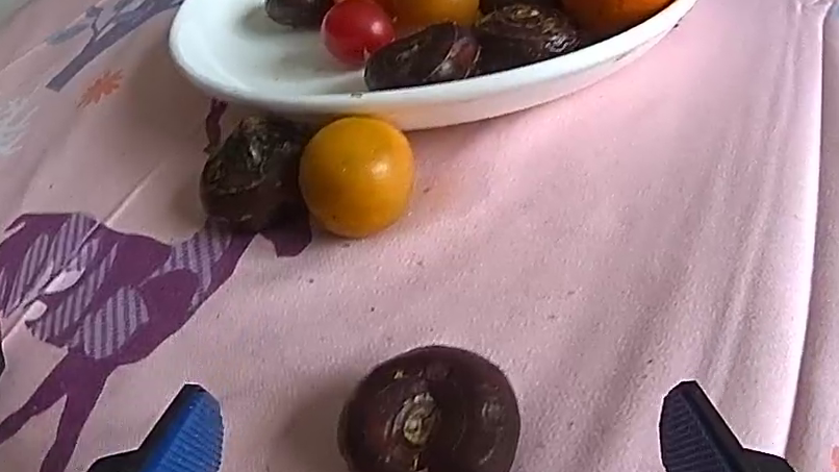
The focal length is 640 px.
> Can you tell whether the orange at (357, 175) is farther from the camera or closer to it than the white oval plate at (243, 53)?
closer
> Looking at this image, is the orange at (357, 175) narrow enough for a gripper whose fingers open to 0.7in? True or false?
false
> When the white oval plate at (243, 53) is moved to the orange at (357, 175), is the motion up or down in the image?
down
